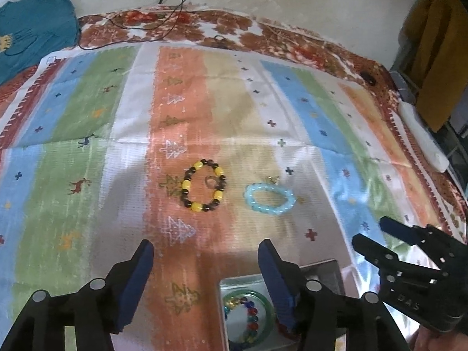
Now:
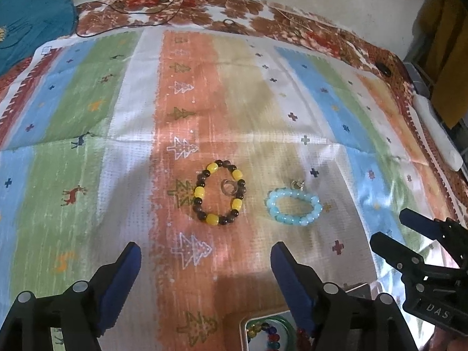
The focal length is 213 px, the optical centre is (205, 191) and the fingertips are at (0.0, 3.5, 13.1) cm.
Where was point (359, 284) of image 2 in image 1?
[324, 260]
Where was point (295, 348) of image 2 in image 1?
[273, 323]
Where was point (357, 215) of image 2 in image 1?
[330, 207]
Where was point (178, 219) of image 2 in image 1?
[167, 206]
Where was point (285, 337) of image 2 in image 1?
[262, 311]
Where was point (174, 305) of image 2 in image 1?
[162, 277]
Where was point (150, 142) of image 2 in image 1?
[145, 144]
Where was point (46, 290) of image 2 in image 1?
[49, 265]
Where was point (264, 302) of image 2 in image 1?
[241, 278]
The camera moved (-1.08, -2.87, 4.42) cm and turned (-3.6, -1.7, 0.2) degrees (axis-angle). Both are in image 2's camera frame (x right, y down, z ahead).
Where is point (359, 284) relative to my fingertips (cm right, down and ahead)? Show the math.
Match in image 1: (324, 260)
Lens distortion: too large to triangulate
Estimated depth ≈ 20.3 cm
Right of the camera ≈ 20.0 cm
Down from the camera ≈ 12.0 cm
Offset = (right, down, depth) − fingertips = (20.0, 12.0, 20.3) − (0.0, 3.5, 13.1) = (20.0, 8.5, 7.2) cm
Is that point where the fingertips would close? no
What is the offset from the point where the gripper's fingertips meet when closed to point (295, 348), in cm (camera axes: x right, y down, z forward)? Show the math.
Match in image 1: (273, 323)
Lens distortion: too large to triangulate
Estimated depth ≈ 17.0 cm
Right of the camera ≈ 9.9 cm
Down from the camera ≈ 17.1 cm
Offset = (right, down, depth) − fingertips = (9.9, 17.1, 17.0) − (0.0, 3.5, 13.1) = (9.9, 13.6, 3.9) cm
Is that point where the fingertips would close? no
